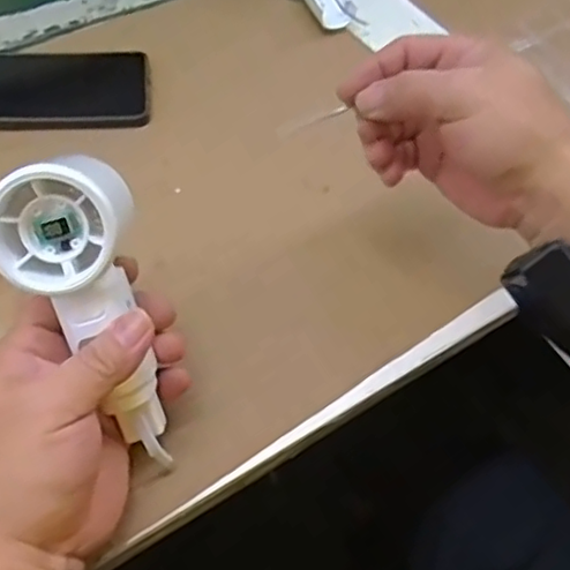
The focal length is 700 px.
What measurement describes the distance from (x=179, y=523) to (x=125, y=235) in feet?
0.615

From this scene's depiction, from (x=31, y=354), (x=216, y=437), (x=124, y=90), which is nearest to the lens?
(x=31, y=354)

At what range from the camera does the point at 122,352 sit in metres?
0.318

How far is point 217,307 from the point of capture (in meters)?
0.445

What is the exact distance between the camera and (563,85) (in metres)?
0.588

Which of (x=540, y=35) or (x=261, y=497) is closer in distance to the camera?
(x=540, y=35)

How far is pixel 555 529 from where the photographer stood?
0.576 metres

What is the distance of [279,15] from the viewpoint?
24.10 inches

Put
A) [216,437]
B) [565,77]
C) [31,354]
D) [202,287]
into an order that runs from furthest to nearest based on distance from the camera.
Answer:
[565,77], [202,287], [216,437], [31,354]

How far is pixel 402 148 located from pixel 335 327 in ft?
0.380

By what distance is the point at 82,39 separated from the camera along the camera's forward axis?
1.853 ft

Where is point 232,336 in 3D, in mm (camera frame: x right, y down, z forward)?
(-32, 31, 436)

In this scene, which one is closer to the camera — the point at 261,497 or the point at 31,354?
the point at 31,354

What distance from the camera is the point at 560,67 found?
0.600 meters

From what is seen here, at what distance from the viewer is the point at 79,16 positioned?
0.598 metres

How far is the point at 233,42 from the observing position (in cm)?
58.6

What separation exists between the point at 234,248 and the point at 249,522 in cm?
67.8

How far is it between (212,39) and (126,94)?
0.332ft

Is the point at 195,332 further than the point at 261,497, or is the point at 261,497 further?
the point at 261,497

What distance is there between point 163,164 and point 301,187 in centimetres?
10.0

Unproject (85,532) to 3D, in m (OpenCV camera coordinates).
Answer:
(-0.089, 0.111, 0.322)

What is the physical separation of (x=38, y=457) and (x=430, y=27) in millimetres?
502

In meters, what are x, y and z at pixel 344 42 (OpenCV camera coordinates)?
(0.051, -0.209, 0.598)
